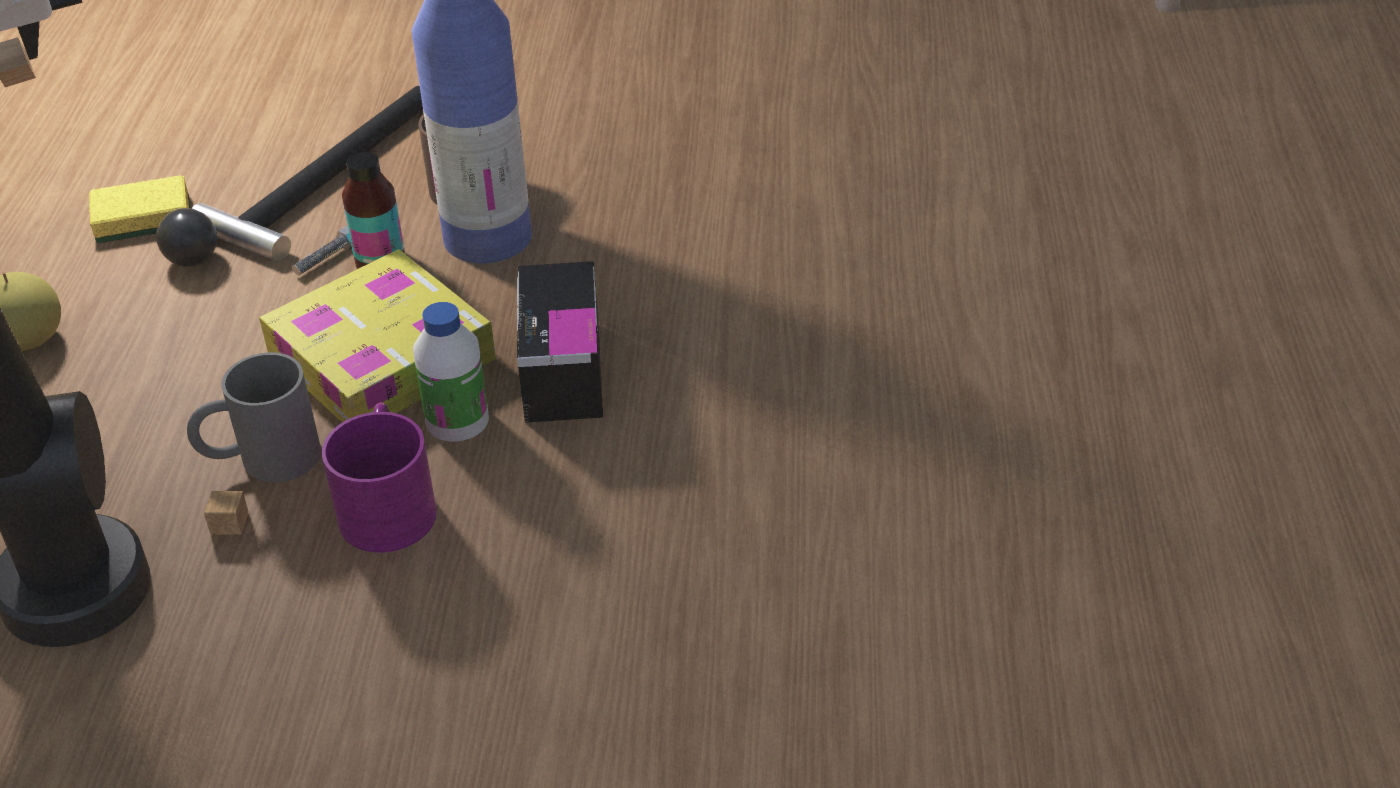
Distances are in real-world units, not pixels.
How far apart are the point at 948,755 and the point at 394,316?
25.05 inches

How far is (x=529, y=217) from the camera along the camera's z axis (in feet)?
5.369

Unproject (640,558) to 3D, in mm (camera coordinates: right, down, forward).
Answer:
(-47, 131, 1328)

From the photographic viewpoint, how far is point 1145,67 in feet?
6.126

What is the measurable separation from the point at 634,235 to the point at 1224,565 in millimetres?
655

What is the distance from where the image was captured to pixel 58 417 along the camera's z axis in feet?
3.885

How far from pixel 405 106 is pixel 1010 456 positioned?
0.786 m

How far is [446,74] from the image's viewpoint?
148.2cm

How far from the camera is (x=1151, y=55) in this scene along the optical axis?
1.886 meters

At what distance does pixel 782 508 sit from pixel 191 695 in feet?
1.581

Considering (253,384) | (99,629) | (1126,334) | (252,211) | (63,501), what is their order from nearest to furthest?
(63,501) < (99,629) < (253,384) < (1126,334) < (252,211)

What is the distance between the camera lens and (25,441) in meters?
1.154

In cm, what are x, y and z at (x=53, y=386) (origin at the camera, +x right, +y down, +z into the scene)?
(-58.2, -0.7, 149.7)

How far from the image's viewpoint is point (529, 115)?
181.7 cm

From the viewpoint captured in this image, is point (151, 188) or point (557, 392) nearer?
point (557, 392)

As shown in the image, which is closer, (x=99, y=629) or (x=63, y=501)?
(x=63, y=501)

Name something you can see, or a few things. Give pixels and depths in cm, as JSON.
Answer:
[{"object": "bottle", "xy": [370, 210], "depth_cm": 155.7}, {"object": "box", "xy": [558, 342], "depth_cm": 141.3}]

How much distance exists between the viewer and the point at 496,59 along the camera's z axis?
148.7 centimetres
